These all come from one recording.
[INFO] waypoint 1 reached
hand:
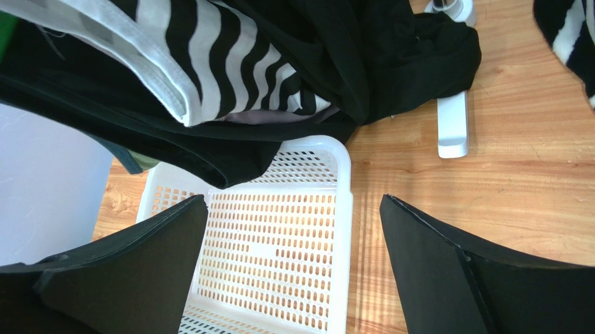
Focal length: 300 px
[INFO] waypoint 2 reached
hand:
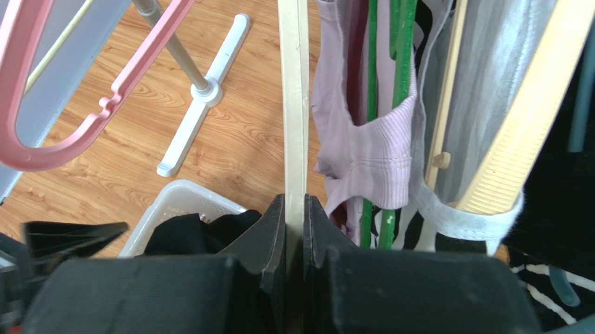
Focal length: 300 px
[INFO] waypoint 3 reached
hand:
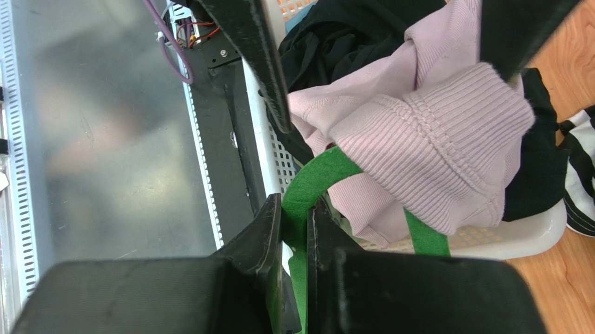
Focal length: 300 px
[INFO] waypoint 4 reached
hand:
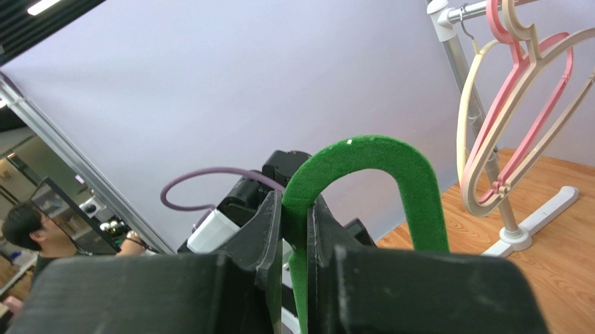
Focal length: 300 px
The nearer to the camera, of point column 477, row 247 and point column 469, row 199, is point column 469, row 199.
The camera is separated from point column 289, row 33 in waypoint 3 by 37.1 cm.
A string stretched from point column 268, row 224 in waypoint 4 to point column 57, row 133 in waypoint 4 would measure 80.2 cm.
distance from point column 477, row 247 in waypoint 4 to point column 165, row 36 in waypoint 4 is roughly 91.2 cm
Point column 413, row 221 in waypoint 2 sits 14.9 cm from the camera.
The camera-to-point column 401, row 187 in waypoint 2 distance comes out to 14.0 cm.
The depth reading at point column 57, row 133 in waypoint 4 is 68.7 cm.
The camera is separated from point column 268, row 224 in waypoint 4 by 10.2 cm.
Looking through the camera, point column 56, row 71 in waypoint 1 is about 20.9 cm away.
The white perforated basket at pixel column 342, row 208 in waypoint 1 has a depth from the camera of 29.0 cm.
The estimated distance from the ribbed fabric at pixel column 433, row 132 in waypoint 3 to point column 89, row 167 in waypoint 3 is 57.8 cm.
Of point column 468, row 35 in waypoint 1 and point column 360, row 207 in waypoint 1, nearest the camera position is point column 468, row 35 in waypoint 1.
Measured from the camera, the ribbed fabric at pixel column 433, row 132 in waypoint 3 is 8.5 cm away.
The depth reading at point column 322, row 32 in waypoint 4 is 79.4 cm.
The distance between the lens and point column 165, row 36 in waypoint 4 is 70.2 cm.
